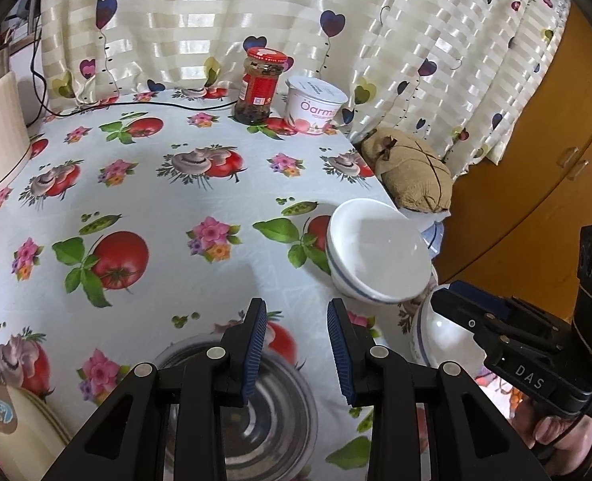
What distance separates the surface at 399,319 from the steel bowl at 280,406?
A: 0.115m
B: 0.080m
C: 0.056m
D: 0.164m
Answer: D
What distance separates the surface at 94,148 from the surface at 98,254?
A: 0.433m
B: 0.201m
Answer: B
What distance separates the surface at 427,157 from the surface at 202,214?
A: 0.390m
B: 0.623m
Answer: B
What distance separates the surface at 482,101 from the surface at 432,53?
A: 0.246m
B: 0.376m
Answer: A
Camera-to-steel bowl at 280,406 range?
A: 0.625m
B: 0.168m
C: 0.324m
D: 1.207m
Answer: B
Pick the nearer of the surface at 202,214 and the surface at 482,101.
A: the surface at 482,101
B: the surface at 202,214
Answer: B
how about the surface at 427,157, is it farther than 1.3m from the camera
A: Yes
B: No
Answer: B
